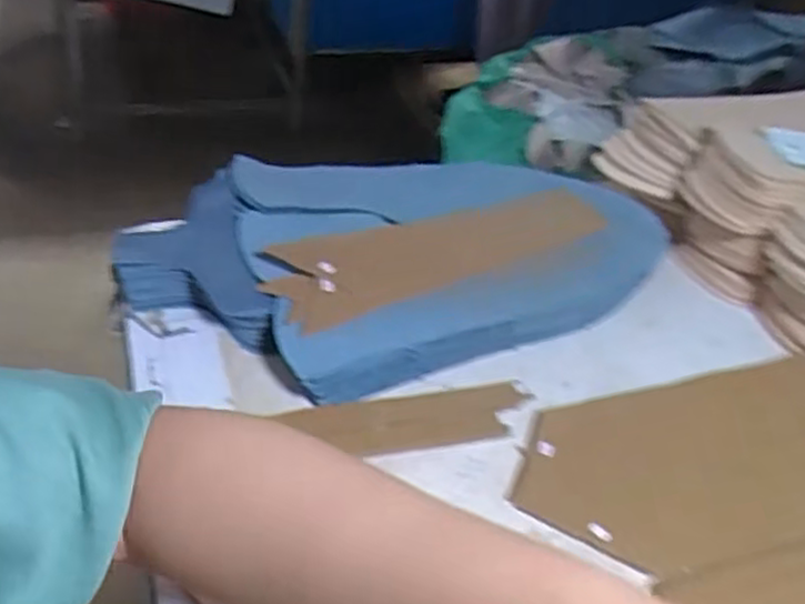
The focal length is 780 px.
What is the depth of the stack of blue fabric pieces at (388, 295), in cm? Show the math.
Endpoints: (114, 250), (656, 267)
Real size ≈ 38.4 cm
Apparent size = √((656 − 114)² + (267 − 250)²) = 542 px
Distance from the camera = focal length × real size ÷ apparent size = 780 × 38.4 ÷ 542 = 55.3 cm
